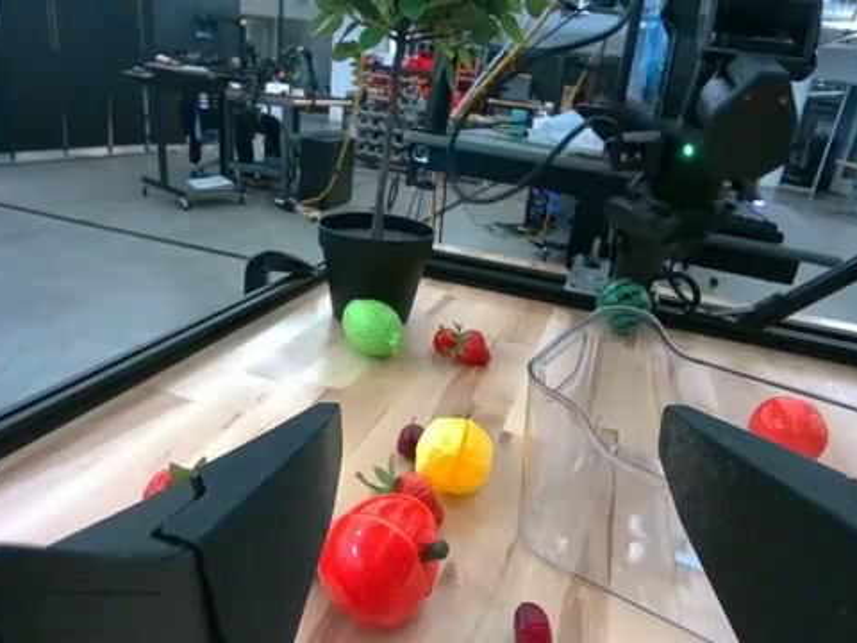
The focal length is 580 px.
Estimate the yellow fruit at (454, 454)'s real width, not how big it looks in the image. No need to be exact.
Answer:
I'd put it at 5 cm.
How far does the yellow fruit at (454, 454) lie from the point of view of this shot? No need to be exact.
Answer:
Roughly 36 cm.
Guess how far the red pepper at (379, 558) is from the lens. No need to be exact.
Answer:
Looks like 26 cm.
